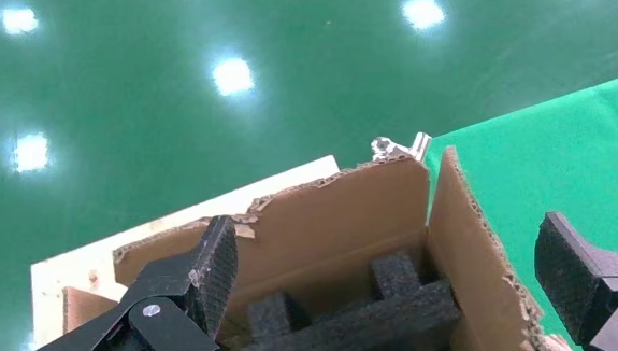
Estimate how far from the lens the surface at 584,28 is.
Close to 23.9 inches.
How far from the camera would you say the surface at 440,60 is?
That's 24.3 inches.
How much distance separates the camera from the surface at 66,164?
I'd say 25.2 inches.
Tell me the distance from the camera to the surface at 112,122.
Its depth is about 25.9 inches.
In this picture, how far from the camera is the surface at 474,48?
24.4 inches.
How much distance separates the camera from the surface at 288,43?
It's about 26.4 inches away.
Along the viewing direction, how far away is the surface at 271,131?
Around 24.1 inches.
